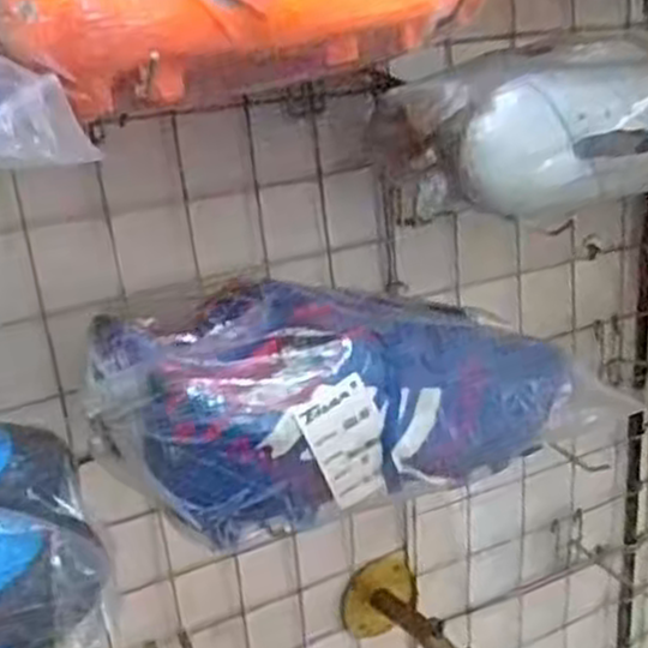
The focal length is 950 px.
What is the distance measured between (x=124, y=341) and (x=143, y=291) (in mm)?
89

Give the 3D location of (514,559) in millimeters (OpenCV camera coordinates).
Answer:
(168, 208, 820)

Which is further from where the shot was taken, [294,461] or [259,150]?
[259,150]

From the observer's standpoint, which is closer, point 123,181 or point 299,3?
point 299,3

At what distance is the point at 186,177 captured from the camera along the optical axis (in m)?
0.599

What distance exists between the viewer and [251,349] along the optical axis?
49.7 cm

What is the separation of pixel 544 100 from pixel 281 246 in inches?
7.91

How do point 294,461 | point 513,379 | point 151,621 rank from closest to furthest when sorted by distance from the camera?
point 294,461
point 513,379
point 151,621

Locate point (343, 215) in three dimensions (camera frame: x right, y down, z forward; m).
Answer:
(0.014, -0.074, 0.658)

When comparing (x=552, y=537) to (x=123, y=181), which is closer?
(x=123, y=181)

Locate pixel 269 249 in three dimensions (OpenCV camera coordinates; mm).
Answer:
(-36, -49, 635)

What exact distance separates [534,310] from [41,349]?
38.1 cm

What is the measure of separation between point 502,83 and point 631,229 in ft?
1.028

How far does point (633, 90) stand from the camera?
55.5 cm

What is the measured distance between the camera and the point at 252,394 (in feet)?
1.558

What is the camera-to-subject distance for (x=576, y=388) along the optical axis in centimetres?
79.0

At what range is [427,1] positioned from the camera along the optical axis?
1.465 feet

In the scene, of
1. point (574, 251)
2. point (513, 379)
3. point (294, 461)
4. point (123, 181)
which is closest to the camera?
point (294, 461)

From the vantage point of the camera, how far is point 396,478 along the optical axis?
50.1 cm

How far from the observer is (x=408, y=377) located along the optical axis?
0.497 m

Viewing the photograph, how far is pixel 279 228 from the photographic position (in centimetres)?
63.7

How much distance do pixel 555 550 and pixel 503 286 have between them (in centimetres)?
26.1

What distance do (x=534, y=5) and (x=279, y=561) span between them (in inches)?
17.55
